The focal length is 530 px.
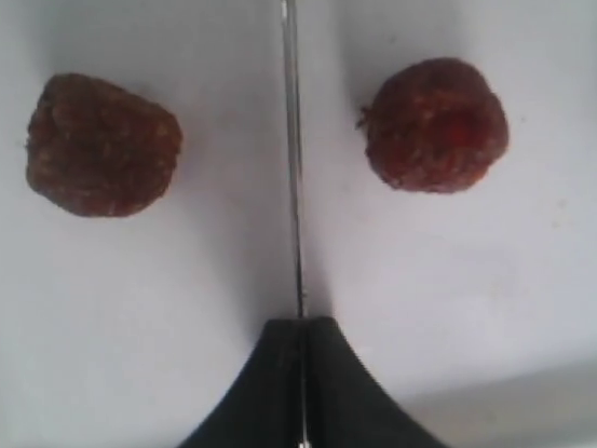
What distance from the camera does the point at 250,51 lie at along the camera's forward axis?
0.111 meters

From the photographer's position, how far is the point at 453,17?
108mm

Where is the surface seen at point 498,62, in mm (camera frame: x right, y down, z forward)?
(41, -33, 110)

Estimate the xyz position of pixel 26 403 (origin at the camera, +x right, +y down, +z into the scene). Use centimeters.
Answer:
(-6.5, 4.3, 12.9)

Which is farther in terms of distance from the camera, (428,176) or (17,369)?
(17,369)

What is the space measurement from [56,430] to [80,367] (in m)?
0.018

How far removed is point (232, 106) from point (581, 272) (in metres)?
0.085

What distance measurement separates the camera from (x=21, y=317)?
12.4cm

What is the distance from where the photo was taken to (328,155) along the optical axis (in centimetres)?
11.5

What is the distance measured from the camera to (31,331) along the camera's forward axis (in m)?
0.125

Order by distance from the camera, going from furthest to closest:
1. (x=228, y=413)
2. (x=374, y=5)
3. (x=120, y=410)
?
(x=120, y=410) → (x=374, y=5) → (x=228, y=413)

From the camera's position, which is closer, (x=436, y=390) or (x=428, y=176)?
(x=428, y=176)

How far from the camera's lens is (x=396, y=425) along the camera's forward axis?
0.250 feet

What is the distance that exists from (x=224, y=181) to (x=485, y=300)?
0.064m

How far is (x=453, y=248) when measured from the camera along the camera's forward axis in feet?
0.390

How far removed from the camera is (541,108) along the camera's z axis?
112 millimetres

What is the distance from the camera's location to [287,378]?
0.091m

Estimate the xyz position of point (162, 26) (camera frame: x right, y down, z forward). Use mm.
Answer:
(-28, -41, 110)

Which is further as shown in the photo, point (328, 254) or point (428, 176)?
point (328, 254)

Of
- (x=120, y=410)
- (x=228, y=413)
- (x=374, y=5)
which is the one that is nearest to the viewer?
(x=228, y=413)

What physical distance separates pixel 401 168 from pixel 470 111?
0.015m

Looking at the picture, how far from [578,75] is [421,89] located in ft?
0.134

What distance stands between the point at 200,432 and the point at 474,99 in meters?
0.070
